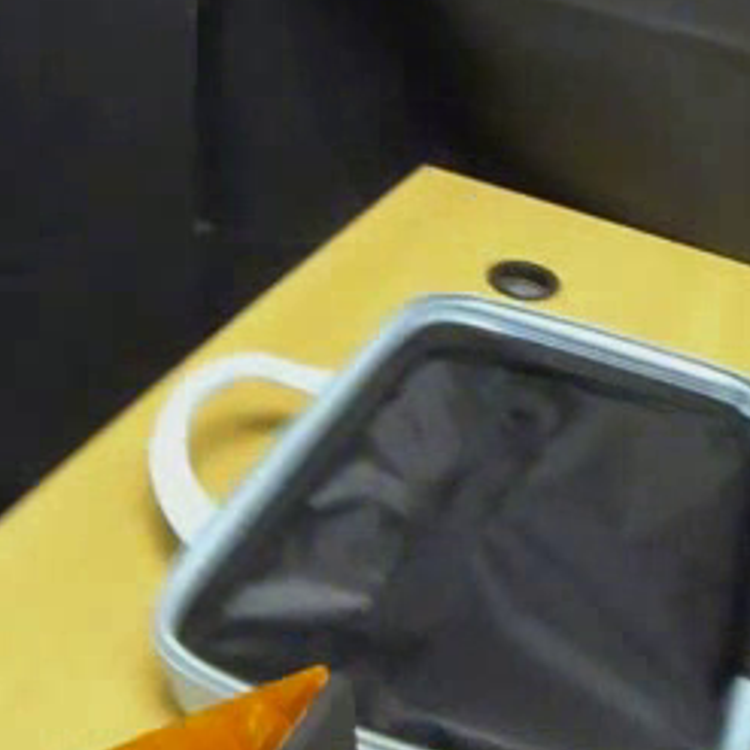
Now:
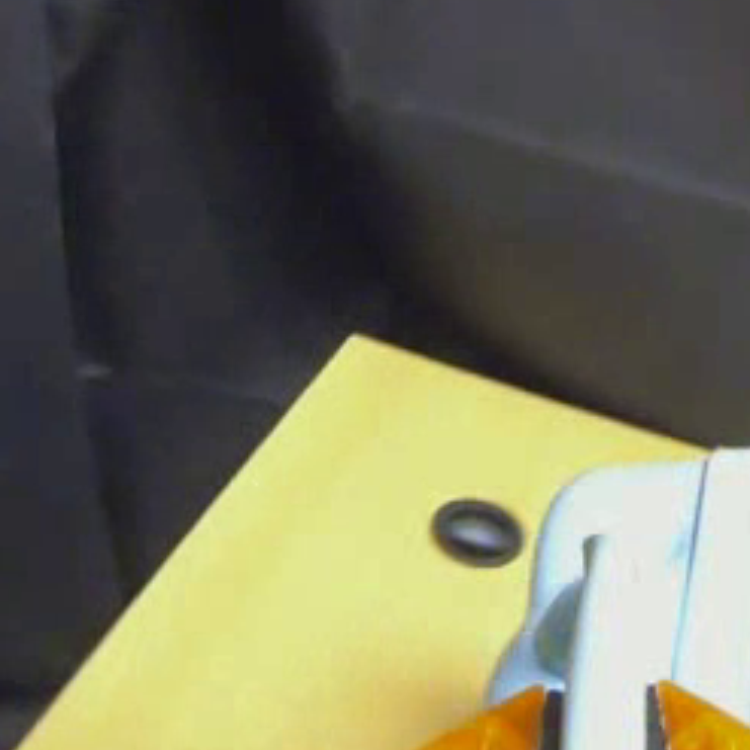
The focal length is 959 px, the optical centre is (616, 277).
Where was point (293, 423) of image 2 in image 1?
[359, 228]
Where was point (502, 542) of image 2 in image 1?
[540, 289]
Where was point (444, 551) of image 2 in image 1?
[495, 293]
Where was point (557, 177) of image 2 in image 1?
[588, 28]
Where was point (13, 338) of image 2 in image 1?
[145, 178]
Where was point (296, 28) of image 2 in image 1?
out of view
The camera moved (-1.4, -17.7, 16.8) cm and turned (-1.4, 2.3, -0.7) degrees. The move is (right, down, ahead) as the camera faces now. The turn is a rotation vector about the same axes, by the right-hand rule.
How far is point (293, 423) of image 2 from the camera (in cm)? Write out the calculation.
In image 1: (359, 228)
Lens distortion: too large to triangulate
Depth by eye ≈ 55.1 cm
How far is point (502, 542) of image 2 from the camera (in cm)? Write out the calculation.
In image 1: (540, 289)
Lens distortion: too large to triangulate
Depth by eye ≈ 51.4 cm
